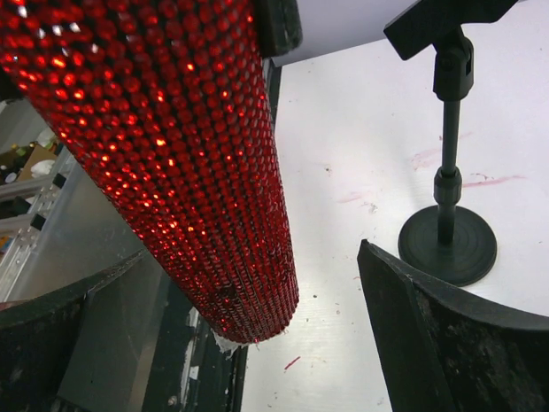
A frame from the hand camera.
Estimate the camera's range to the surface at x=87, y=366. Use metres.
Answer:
I'd estimate 0.090m.
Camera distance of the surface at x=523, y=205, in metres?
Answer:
Somewhere near 0.425m.
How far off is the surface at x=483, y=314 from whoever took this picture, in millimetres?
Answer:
It's about 74mm away.
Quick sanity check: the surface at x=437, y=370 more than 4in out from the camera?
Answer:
Nope.
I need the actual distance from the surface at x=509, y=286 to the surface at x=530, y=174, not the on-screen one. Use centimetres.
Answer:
15.8cm or so.
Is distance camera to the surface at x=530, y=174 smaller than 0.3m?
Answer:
Nope.
